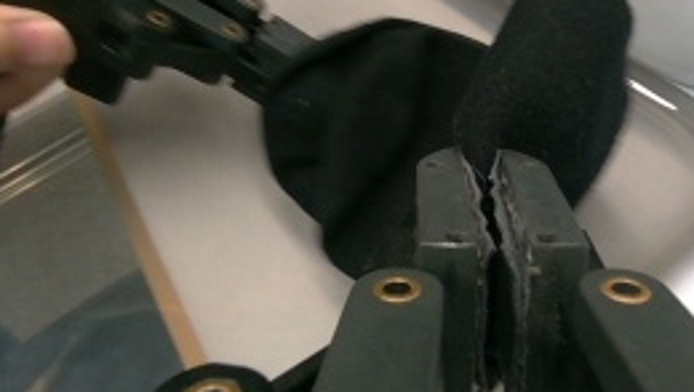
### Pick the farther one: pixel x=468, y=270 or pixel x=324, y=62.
Pixel x=324, y=62 sits farther back.

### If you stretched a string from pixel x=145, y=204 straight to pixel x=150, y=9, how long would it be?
approx 79 millimeters

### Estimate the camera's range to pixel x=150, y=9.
It's 165 millimeters away.

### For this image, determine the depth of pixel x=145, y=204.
219 millimeters.

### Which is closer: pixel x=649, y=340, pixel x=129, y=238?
Pixel x=649, y=340, by the look of it.

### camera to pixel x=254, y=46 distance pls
About 188 millimeters from the camera.

